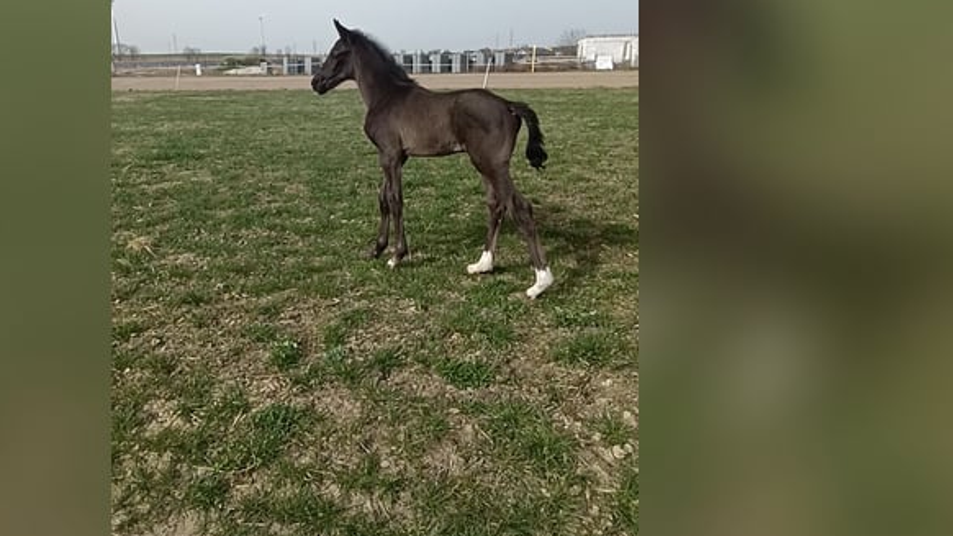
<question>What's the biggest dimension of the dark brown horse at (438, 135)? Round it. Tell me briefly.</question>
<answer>It measures roughly 185 centimeters.</answer>
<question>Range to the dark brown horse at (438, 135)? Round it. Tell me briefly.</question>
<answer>It's 423 centimeters away.</answer>
